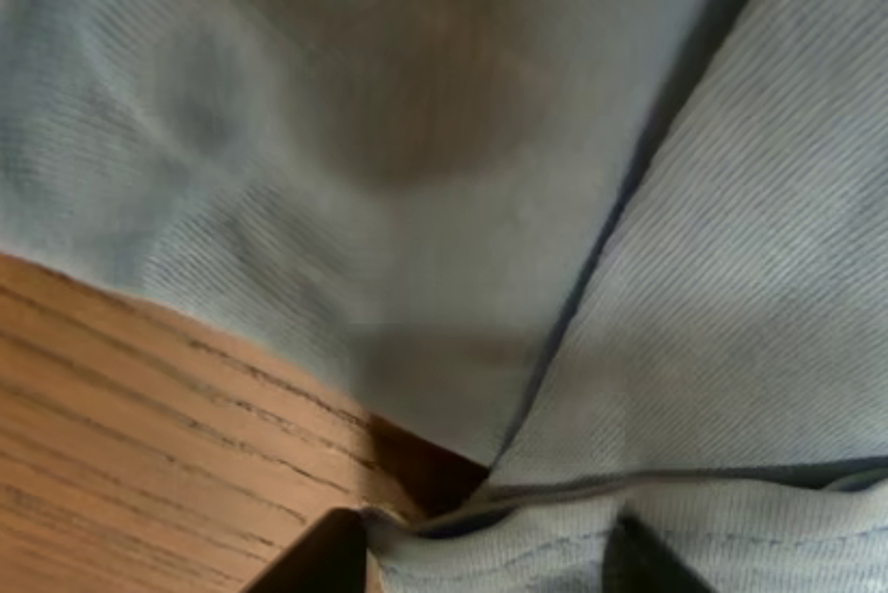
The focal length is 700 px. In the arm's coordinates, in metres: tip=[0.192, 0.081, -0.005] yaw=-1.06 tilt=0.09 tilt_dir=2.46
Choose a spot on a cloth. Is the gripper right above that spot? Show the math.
Cloth: at (298, 117)
Spot straight below the gripper: (483, 547)
Offset right in the image ≈ -0.018 m
Offset up in the image ≈ 0.058 m
Image right, in the arm's axes = (cos(yaw), sin(yaw)) = (cos(-1.06), sin(-1.06)) = (0.489, -0.872)
Image up, in the arm's axes = (-sin(yaw), cos(yaw)) = (0.872, 0.489)
Move = offset right × image right + offset up × image up = -0.018 × (0.489, -0.872) + 0.058 × (0.872, 0.489) = (0.042, 0.044) m
New position = tip + move = (0.192, 0.081) + (0.042, 0.044) = (0.234, 0.125) m
Length of the move = √(0.042² + 0.044²) = 0.061 m
Lined up (within 0.02 m)? 0.061 ≥ 0.02, so no
